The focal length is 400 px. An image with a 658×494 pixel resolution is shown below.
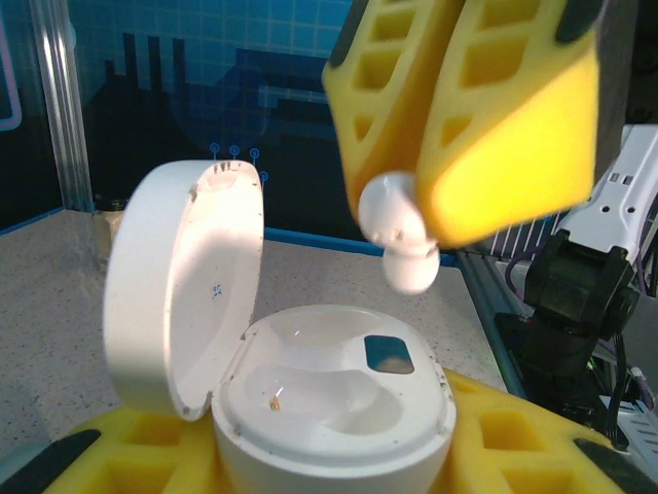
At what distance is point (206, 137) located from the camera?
0.708 m

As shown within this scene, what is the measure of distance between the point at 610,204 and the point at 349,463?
396 mm

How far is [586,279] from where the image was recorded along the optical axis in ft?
1.156

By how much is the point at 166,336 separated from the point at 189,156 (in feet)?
2.429

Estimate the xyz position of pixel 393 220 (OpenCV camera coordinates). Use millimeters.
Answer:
(12, -5, 73)

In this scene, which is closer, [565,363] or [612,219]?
[612,219]

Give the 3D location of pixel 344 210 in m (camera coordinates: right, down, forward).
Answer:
(0.029, -0.065, 0.729)

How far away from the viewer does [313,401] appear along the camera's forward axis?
0.197 ft

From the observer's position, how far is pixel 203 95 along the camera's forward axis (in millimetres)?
681

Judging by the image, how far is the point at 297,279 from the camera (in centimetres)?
57.0

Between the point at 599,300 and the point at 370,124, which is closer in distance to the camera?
the point at 370,124

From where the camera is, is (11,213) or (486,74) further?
(11,213)

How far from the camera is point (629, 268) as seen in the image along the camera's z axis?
1.131ft

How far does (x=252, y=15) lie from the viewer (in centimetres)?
62.5

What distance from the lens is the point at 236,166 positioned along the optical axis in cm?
7.5

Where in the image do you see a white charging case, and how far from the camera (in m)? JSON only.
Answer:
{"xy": [329, 391], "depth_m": 0.062}

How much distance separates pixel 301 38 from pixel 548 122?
0.647 meters

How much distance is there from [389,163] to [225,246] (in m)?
0.039
